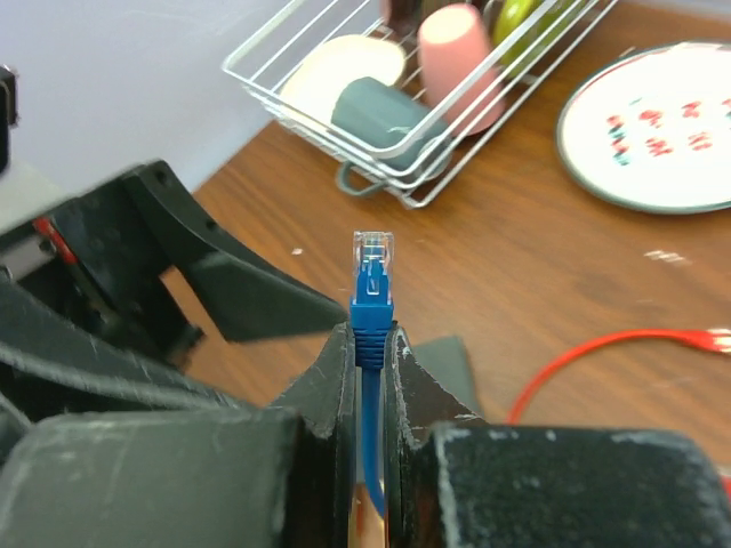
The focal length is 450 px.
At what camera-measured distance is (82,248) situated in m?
0.181

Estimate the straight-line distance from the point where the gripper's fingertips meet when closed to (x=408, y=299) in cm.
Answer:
28.4

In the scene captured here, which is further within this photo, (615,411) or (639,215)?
(639,215)

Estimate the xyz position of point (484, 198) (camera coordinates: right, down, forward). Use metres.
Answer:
(0.112, -0.084, 0.456)

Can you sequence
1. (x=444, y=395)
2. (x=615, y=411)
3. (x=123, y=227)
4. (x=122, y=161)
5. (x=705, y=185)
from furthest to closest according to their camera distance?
1. (x=122, y=161)
2. (x=705, y=185)
3. (x=615, y=411)
4. (x=123, y=227)
5. (x=444, y=395)

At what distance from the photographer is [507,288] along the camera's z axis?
402 millimetres

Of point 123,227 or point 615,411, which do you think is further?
point 615,411

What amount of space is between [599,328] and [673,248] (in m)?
0.094

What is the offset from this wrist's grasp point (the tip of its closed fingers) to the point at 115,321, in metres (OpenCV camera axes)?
(-0.109, -0.001, 0.041)

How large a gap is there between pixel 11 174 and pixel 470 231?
1.676 feet

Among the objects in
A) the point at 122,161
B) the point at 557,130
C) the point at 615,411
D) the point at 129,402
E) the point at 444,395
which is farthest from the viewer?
the point at 122,161

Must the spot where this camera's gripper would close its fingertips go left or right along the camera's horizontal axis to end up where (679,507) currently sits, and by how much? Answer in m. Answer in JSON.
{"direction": "right", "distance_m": 0.022}

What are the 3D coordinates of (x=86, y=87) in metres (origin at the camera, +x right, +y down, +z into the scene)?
(-0.326, -0.219, 0.501)

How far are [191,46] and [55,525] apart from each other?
63.5 cm

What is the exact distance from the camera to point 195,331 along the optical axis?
0.239m

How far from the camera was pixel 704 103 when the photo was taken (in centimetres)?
41.4

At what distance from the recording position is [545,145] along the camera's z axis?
0.460m

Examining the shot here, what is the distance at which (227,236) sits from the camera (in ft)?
0.712

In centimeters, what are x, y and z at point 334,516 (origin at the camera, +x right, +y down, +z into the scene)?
(-0.5, 3.2, 6.0)

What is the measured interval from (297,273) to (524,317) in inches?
9.55

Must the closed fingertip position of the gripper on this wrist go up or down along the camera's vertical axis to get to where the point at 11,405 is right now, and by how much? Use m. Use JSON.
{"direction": "down", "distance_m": 0.022}

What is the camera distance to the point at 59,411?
15.2 cm

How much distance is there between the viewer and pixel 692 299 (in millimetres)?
346

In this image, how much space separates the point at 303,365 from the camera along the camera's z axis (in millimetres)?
437

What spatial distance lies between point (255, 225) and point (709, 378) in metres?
0.473

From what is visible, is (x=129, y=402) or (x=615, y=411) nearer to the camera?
(x=129, y=402)

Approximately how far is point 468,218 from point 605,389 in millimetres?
201
